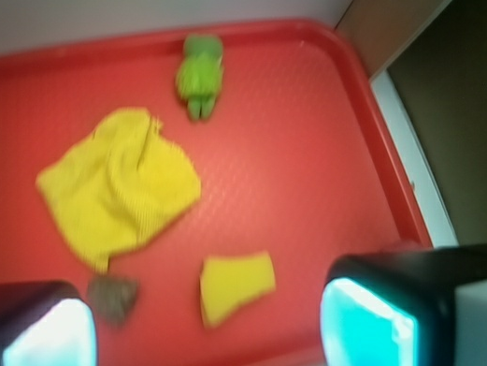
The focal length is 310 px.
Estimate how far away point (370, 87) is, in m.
0.303
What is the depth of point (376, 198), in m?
0.283
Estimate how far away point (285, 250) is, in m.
0.260
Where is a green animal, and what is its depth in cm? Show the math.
Position in the image: (200, 73)
Opposite edges: (197, 120), (201, 36)
Size in pixels = √((201 − 197)² + (120 − 36)²) = 84 px
Physical size ≈ 7.9 cm
Distance from the camera = focal length × physical size ÷ size in pixels = 310 × 7.9 ÷ 84 = 29.2 cm
